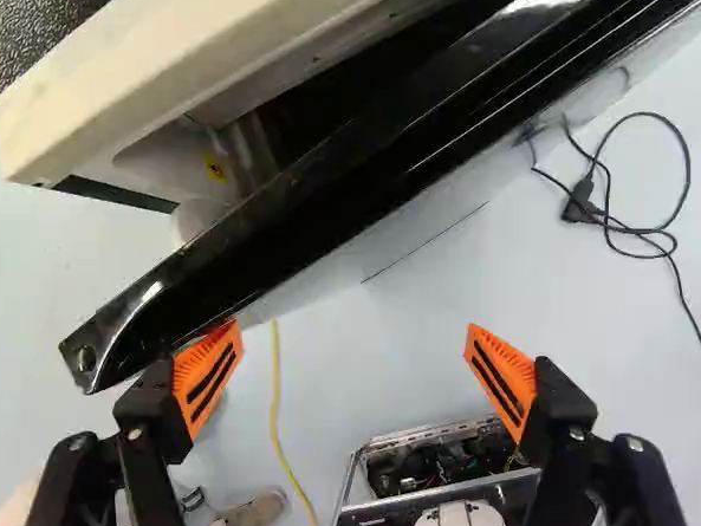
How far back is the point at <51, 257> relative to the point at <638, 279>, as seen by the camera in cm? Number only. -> 37.5
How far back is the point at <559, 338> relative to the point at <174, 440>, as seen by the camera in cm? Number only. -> 70.6
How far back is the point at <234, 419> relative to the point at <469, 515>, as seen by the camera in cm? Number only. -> 52.4
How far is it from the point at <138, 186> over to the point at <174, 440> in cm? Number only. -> 17.2
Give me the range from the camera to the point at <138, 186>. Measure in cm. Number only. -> 19.9
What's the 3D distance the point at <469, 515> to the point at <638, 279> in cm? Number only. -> 79.4
